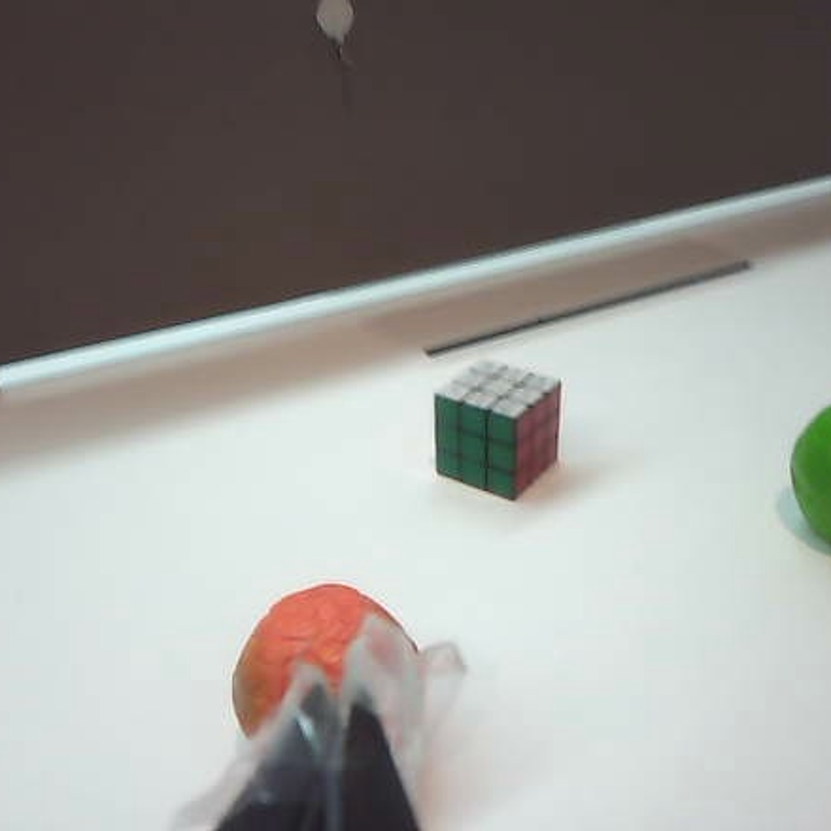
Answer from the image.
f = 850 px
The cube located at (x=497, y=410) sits 490mm from the camera.
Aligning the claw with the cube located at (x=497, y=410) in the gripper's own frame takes 51mm right and 173mm down.
